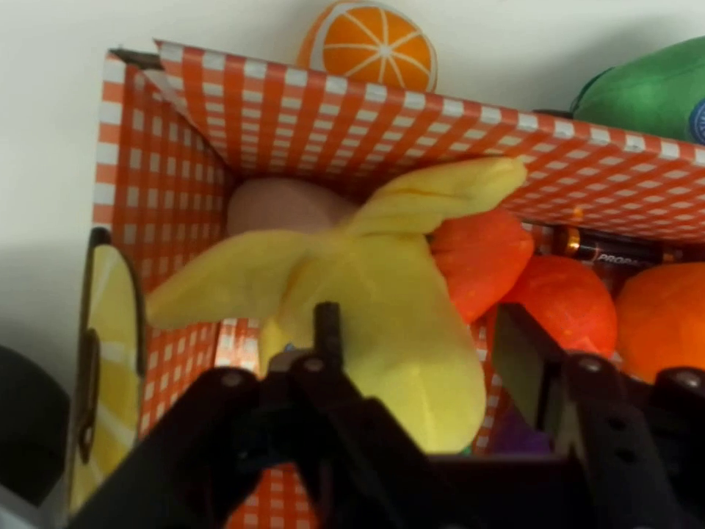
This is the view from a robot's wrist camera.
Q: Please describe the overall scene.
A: A box with a checked pattern stands on a pale surface and holds a large yellow soft toy along with several red and orange items. A dark cylindrical object lies among them, and black gripper parts cover much of the lower portion of the view.
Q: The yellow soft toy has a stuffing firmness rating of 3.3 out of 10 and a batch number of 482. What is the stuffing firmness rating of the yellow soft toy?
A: 3.3 out of 10
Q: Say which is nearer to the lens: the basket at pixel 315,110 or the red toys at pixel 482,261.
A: basket
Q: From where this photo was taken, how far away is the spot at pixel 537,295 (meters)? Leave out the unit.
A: 0.210
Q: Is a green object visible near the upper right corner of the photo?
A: Yes, a green object is partly visible there.
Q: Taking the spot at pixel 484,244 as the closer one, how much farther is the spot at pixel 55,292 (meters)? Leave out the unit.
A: 0.043
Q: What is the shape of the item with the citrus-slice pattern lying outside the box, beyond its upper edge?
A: It is round.
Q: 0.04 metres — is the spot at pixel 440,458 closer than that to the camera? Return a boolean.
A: false
